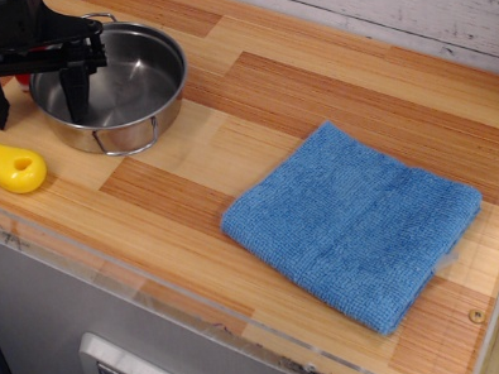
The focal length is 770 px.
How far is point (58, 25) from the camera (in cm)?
46.0
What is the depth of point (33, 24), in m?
0.445
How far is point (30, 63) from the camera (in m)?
0.468
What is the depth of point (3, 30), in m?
0.441
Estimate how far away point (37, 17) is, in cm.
45.9
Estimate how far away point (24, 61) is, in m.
0.467
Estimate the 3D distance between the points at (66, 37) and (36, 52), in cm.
3.1
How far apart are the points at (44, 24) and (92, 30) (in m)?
0.031
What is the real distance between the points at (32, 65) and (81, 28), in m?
0.040
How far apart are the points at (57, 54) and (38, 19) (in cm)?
2.4
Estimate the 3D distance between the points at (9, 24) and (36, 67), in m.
0.039
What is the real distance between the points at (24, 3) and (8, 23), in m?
0.017
